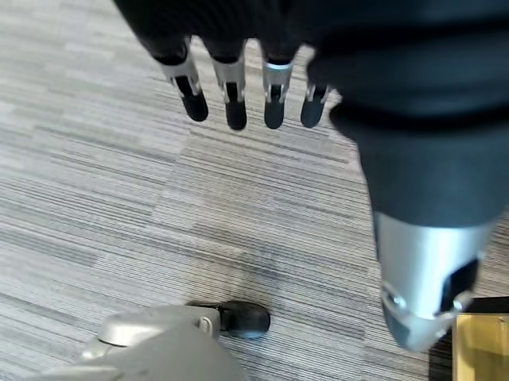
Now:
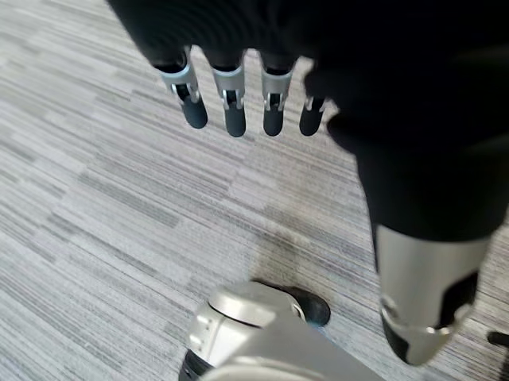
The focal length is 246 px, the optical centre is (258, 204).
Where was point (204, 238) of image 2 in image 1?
[131, 270]
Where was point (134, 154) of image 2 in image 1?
[39, 193]
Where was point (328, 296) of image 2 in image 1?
[267, 301]
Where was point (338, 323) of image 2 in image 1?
[279, 326]
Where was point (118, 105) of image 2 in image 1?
[19, 143]
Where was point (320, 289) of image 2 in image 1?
[258, 297]
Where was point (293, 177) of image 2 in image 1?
[218, 191]
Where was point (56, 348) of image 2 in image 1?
out of view
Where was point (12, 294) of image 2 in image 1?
out of view
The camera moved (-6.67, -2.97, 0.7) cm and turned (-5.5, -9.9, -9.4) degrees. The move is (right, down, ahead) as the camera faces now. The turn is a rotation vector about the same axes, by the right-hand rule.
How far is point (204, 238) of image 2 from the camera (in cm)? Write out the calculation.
Same point in image 1: (131, 270)
Lens distortion: small
With the camera's turn undone = (131, 270) rotated by (5.5, 9.9, 9.4) degrees = (176, 225)
Parallax in x = 176 - 204 = -28 px
Pixels from centre = 176 - 258 = -82 px
Depth = (focal length × move right - pixels from centre × move ahead) / parallax = (246 × (-6.67) - (-82) × 0.7) / (-28) = (-1640.82 - (-57.4)) / (-28) = -1583.42 / (-28) = 56.6 cm
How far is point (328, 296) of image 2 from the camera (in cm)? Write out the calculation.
Same point in image 1: (267, 301)
Lens distortion: small
With the camera's turn undone = (267, 301) rotated by (5.5, 9.9, 9.4) degrees = (295, 280)
Parallax in x = 295 - 328 = -33 px
Pixels from centre = 295 - 258 = 37 px
Depth = (focal length × move right - pixels from centre × move ahead) / parallax = (246 × (-6.67) - 37 × 0.7) / (-33) = (-1640.82 - 25.9) / (-33) = -1666.72 / (-33) = 50.5 cm
